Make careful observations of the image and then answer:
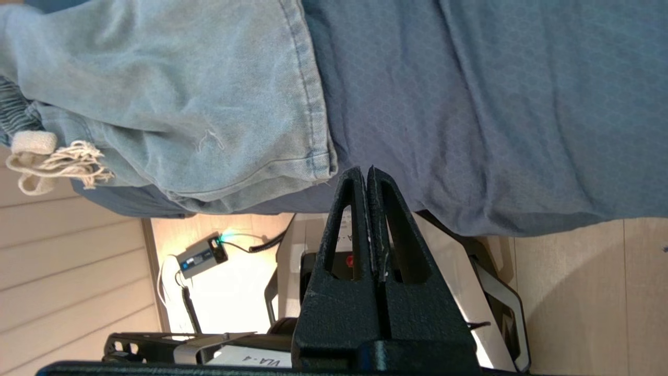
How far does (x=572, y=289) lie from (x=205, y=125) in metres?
0.825

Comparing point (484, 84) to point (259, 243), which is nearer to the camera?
point (484, 84)

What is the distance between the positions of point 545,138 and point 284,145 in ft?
0.679

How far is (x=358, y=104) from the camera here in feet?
0.963

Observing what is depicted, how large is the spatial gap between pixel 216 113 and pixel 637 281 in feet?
2.796

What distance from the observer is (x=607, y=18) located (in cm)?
20.4

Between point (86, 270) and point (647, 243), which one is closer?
point (647, 243)

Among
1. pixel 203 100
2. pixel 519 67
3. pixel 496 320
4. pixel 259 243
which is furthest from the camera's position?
pixel 259 243

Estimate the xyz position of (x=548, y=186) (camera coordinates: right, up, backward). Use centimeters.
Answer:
(16.4, 0.1, -25.4)

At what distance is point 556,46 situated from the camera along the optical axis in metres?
0.218

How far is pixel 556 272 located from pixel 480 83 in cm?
69.0

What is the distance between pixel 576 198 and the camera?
0.256 m

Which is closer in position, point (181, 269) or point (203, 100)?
point (203, 100)

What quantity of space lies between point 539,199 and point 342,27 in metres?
0.215

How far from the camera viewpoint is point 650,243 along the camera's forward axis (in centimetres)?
65.0

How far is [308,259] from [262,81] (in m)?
0.556

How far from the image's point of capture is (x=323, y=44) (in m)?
0.290

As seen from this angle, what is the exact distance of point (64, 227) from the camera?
1.204m

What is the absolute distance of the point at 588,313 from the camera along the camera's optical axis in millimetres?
728

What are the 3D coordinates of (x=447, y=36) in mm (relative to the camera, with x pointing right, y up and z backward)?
(84, 112, -246)

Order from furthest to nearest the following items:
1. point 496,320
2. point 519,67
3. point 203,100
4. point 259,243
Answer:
point 259,243 → point 496,320 → point 203,100 → point 519,67

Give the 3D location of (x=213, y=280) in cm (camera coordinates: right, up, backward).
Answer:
(-47.4, -36.0, -131.1)

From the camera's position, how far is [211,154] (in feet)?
1.105
